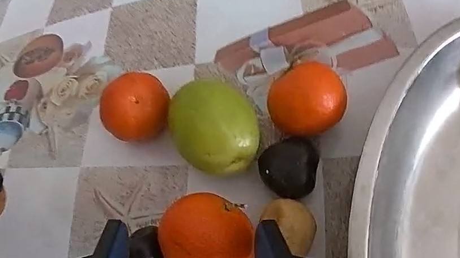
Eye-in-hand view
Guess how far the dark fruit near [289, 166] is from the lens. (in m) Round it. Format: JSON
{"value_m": 0.14}
